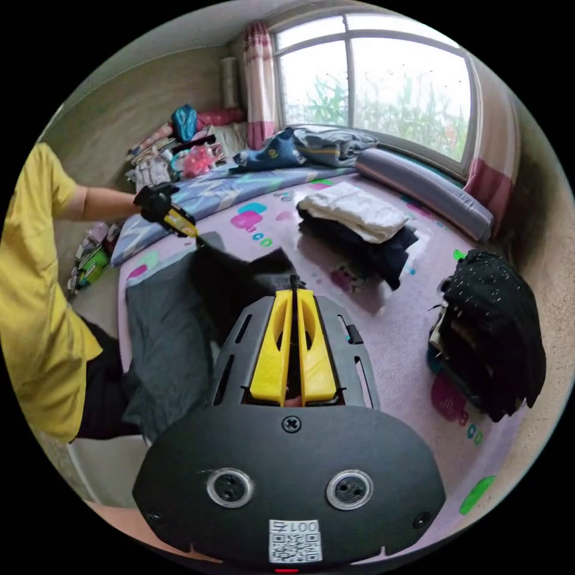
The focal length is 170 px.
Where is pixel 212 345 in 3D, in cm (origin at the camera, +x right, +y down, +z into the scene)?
(-16.9, 11.5, 33.6)

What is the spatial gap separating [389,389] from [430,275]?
0.39 m

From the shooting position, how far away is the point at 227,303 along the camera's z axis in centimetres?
39.9

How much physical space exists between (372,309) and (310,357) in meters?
0.36

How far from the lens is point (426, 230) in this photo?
583 millimetres

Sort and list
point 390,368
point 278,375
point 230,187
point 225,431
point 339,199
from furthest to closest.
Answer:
point 230,187 > point 339,199 > point 390,368 > point 278,375 > point 225,431

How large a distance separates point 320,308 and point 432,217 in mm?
1032

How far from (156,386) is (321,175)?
121.6 cm

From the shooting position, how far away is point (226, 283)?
436mm

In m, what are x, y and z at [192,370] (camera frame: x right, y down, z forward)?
(-0.204, 0.163, 0.299)

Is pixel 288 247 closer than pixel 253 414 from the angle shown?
No

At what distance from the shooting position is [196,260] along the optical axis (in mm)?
499

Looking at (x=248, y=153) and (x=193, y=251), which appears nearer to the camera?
(x=193, y=251)

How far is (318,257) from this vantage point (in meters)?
0.49

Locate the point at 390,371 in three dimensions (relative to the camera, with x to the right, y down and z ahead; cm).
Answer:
(21.2, 16.5, 29.4)

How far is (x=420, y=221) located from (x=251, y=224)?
78.7cm

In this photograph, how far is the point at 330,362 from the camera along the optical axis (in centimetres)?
7.0

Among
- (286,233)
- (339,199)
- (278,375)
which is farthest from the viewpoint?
(286,233)

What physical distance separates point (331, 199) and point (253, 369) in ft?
1.69

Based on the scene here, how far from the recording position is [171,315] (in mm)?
384

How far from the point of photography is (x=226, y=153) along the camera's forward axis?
5.434 ft

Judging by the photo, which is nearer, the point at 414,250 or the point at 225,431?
the point at 225,431

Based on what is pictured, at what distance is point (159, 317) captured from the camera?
37.8 centimetres
